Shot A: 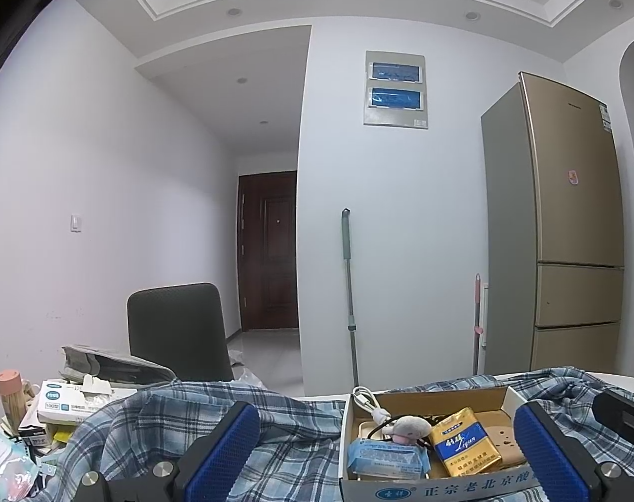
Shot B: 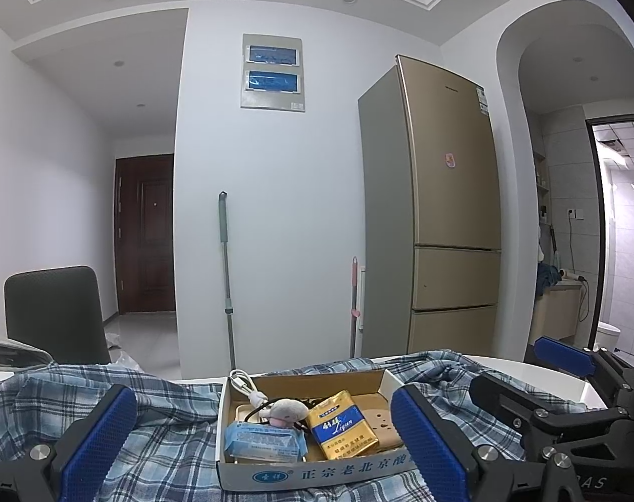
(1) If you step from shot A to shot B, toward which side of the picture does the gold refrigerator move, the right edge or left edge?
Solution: left edge
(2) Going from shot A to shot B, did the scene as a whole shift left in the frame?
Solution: yes
